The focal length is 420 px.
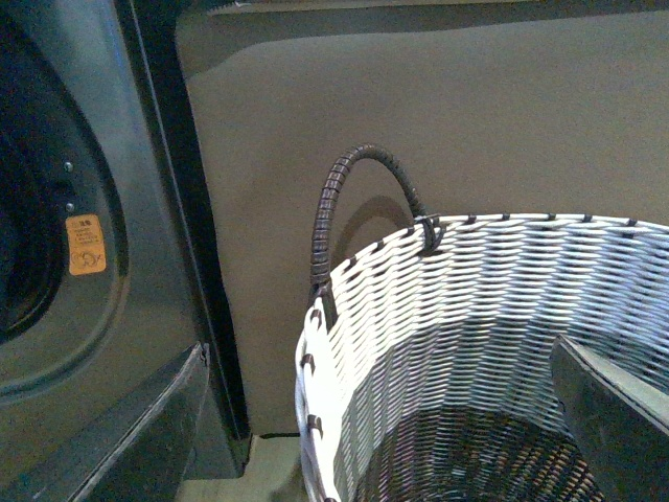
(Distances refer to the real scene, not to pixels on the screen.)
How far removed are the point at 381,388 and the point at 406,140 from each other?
241mm

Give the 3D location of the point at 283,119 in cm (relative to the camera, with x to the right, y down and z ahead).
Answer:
(-4.4, -11.7, 35.7)

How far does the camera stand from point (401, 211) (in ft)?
1.32

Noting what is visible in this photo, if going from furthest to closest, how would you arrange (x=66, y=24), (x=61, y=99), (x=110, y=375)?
(x=110, y=375) → (x=61, y=99) → (x=66, y=24)

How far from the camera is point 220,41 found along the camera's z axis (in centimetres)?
32.8

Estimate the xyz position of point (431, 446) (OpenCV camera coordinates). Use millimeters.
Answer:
(120, 237, 517)

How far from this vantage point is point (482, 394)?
498 mm

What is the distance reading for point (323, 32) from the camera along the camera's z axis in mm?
324

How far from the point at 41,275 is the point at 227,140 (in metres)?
0.24

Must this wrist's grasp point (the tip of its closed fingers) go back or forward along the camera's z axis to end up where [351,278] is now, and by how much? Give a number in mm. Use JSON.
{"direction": "forward", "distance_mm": 209}

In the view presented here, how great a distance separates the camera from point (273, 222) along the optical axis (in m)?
0.41

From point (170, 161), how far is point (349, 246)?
184 millimetres

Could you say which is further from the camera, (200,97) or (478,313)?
(478,313)

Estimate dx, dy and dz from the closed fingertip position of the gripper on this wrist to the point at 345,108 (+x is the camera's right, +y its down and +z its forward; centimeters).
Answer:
(0.1, -14.8, 25.2)

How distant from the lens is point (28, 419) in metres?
0.53

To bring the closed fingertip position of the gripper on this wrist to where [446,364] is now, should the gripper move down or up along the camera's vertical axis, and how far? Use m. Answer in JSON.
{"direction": "down", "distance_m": 0.100}

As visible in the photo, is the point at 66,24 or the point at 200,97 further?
the point at 200,97

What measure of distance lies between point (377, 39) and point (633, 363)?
40.9 centimetres

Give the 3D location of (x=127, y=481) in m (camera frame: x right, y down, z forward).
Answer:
(-0.034, 0.037, 0.067)

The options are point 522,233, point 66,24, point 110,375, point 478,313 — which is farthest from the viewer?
point 110,375

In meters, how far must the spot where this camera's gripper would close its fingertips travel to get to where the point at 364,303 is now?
0.24

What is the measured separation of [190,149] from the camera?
0.38m

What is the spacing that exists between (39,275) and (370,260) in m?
0.34

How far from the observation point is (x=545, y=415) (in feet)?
1.63

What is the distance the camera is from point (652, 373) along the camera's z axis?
420mm

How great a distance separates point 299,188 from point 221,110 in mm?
96
